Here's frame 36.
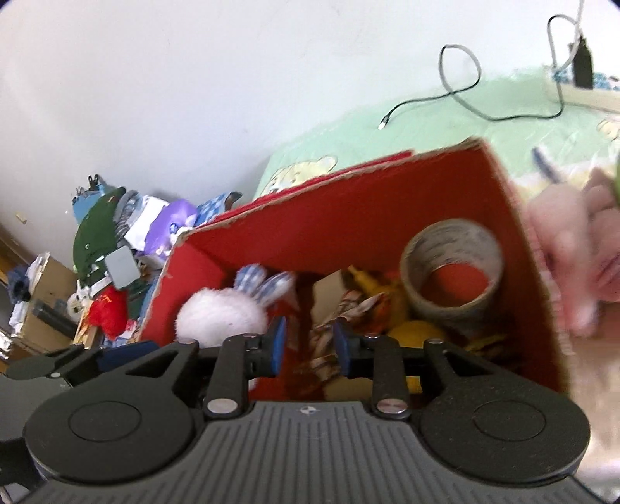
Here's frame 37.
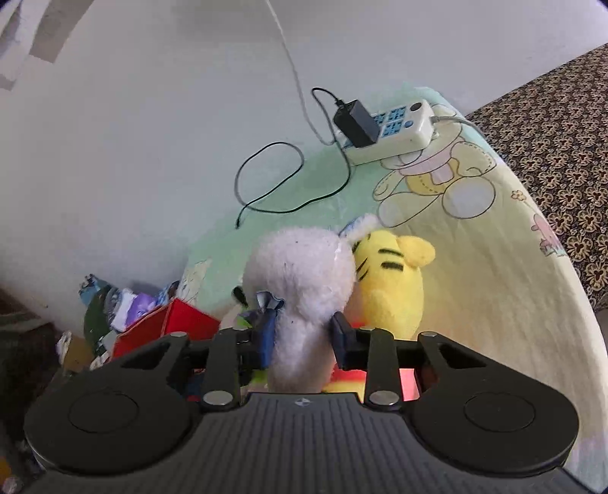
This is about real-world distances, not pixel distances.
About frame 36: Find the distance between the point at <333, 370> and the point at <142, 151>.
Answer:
724 millimetres
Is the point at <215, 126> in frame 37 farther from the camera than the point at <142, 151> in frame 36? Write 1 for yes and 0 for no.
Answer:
0
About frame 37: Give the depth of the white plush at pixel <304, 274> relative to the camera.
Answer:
140 millimetres
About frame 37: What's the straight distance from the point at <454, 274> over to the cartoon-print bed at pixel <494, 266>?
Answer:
41 millimetres
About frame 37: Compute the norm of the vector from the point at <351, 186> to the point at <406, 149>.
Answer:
106 millimetres
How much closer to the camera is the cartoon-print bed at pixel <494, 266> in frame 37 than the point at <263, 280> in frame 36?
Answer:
75 millimetres
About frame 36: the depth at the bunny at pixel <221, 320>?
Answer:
208 millimetres
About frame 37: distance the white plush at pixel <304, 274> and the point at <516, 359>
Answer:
180 millimetres
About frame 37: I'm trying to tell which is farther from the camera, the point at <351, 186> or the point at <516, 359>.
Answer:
The point at <351, 186>
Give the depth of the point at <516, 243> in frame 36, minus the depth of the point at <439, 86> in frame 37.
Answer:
-337 millimetres
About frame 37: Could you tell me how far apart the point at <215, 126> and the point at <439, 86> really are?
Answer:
479 millimetres
